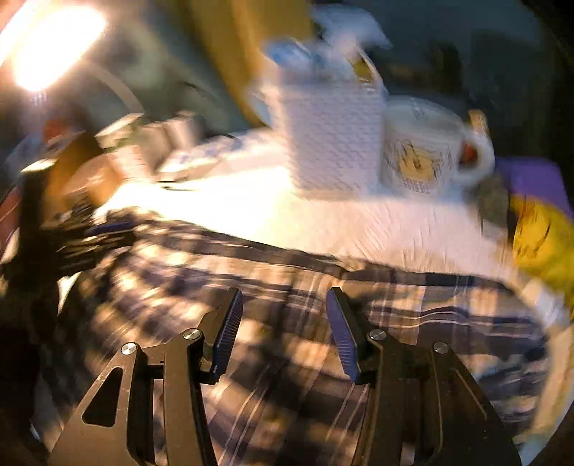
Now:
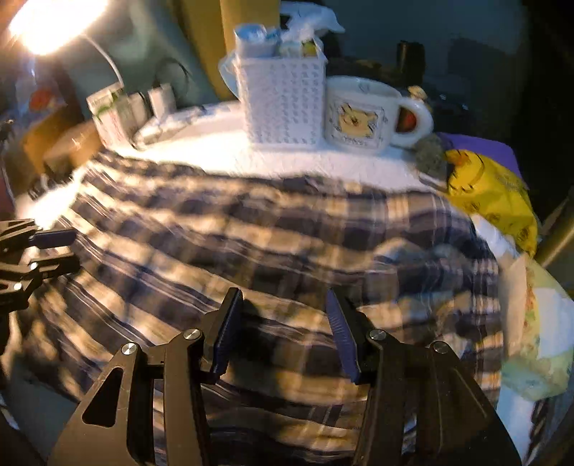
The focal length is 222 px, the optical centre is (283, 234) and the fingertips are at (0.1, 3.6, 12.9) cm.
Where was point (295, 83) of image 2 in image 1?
[348, 121]
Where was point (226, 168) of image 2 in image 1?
[268, 221]
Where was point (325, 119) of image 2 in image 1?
[382, 161]
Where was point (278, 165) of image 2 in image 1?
[329, 217]
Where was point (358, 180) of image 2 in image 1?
[418, 243]
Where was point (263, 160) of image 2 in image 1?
[311, 211]
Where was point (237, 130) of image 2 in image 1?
[275, 166]
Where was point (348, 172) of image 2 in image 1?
[408, 228]
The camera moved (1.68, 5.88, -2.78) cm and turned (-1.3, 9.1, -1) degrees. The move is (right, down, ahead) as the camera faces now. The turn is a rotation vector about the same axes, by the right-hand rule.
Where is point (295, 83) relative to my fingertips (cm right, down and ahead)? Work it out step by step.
Match in image 1: (348, 121)
Lens distortion: too large to triangulate
Estimated depth ≈ 18.7 cm
Right of the camera ≈ 1.2 cm
Down from the camera ≈ -15.3 cm
Offset = (right, down, depth) - fingertips = (1.2, -15.3, 18.7) - (0.1, 3.6, 12.9) = (1.1, -18.9, 5.8) cm
Would closing now pinch that exact spot? no
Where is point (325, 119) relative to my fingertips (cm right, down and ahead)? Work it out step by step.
Match in image 1: (382, 161)
Lens distortion: too large to triangulate
Estimated depth ≈ 22.9 cm
Right of the camera ≈ 4.9 cm
Down from the camera ≈ -13.3 cm
Offset = (right, down, depth) - fingertips = (4.9, -13.3, 22.9) - (0.1, 3.6, 12.9) = (4.8, -16.9, 10.0) cm
Would closing now pinch that exact spot? no
